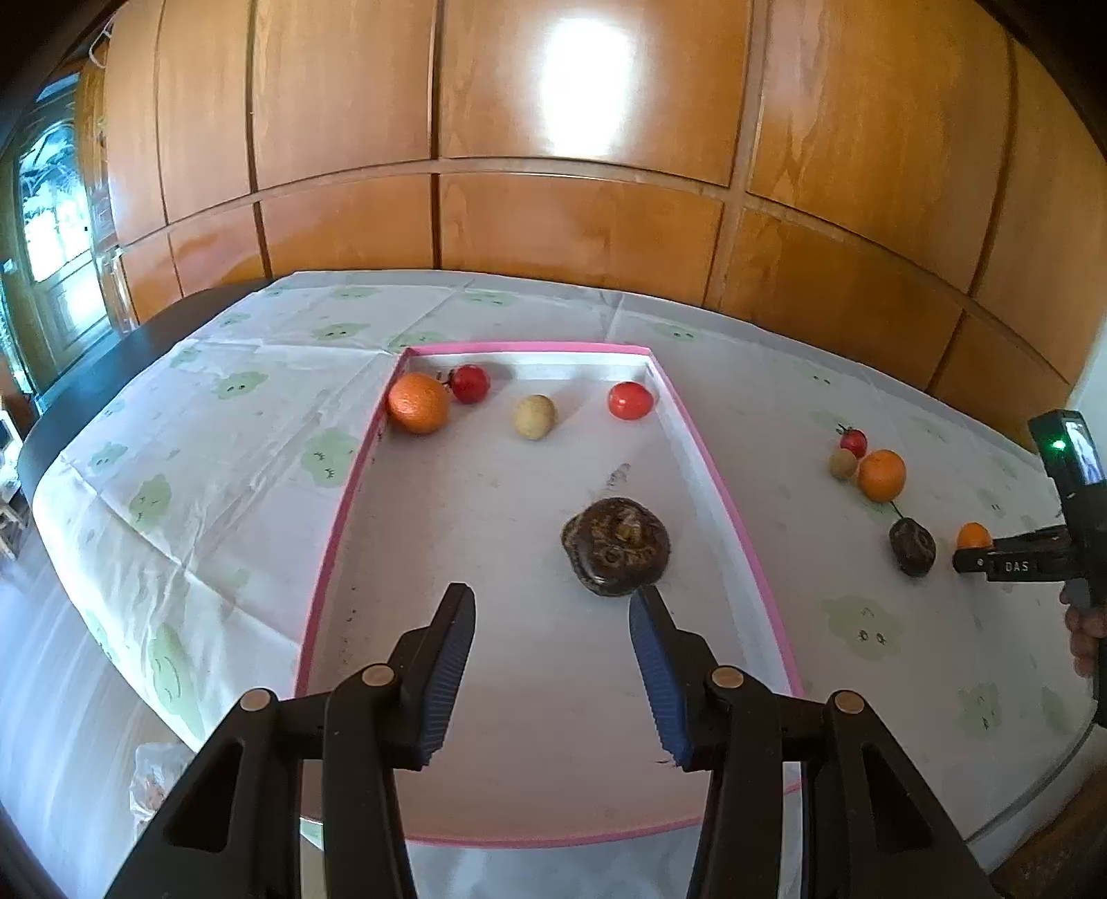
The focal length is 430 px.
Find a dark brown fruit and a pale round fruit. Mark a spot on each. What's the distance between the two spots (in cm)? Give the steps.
Dark brown fruit: pixel (616, 546), depth: about 18.0 cm
Pale round fruit: pixel (534, 416), depth: about 25.2 cm
Gap across the image: about 7.7 cm
Depth gap = 25.2 - 18.0 = 7.2 cm
Straight-line distance = sqrt(gap across the image^2 + depth gap^2) = sqrt(7.7^2 + 7.2^2) = 10.5 cm
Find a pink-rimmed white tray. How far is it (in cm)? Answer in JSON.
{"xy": [712, 480], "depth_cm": 21.1}
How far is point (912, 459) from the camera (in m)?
0.30
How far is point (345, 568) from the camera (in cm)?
18.7
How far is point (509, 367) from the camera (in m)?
0.31
